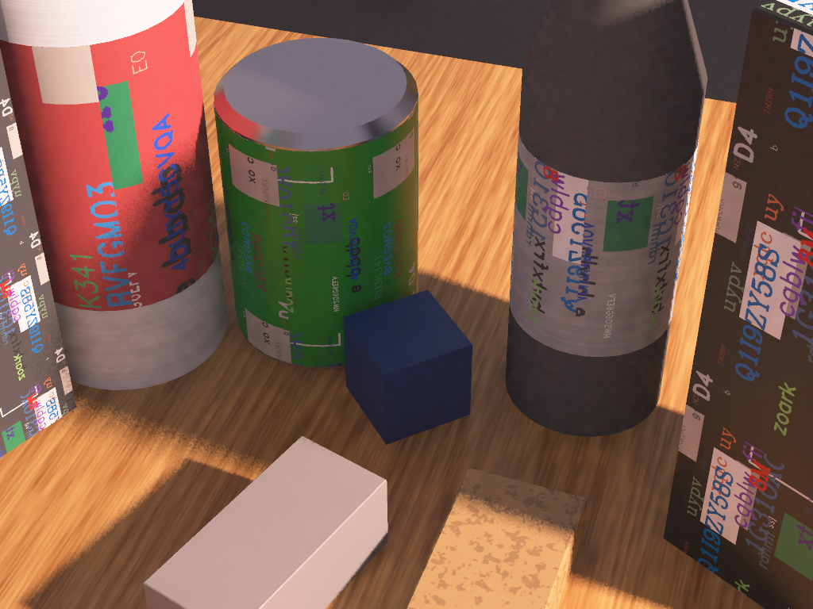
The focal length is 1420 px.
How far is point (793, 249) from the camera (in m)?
0.386
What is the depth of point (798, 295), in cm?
39.2
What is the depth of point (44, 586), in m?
0.475
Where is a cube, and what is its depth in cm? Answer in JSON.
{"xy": [407, 365], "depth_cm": 50.6}
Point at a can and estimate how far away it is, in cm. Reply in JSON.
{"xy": [317, 191], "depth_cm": 49.7}
